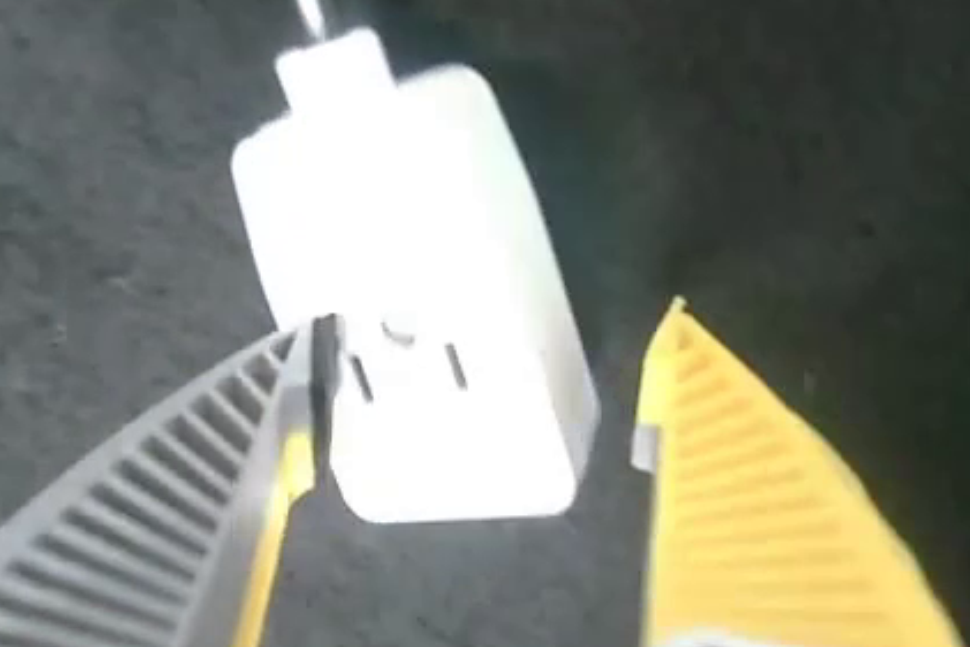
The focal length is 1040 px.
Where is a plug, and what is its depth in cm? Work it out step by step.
Position in the image: (390, 212)
Opposite edges: (332, 40), (491, 516)
Span in pixels = √((491 − 332)² + (516 − 40)²) = 502 px
Real span ≈ 6.2 cm
Distance from the camera = focal length × real span / span in pixels = 1040 × 6.2 / 502 = 12.8 cm
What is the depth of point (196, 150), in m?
0.130
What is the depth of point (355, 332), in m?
0.124
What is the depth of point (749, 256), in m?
0.133
